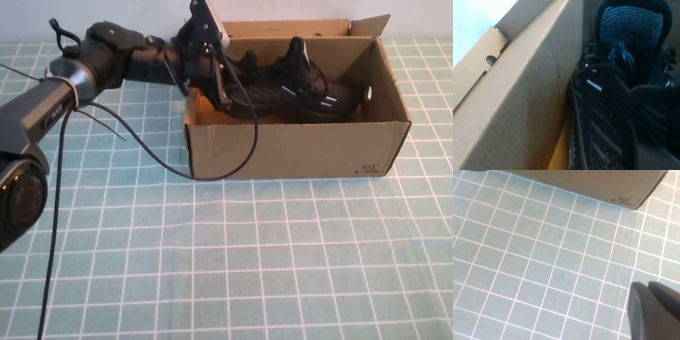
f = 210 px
- What distance separates pixel (x=466, y=40) from the camera in cm? Leave out the unit.
= 34.8
- So how far away from us is pixel (x=471, y=24) in this picture in cm? Leave out the unit.
= 35.0
- What's the distance from my viewpoint to pixel (x=499, y=12) in cm? Leave out the unit.
= 38.8
- For this image, determine the depth of pixel (x=475, y=34). I need it in cm. Leave out the unit.
= 36.1
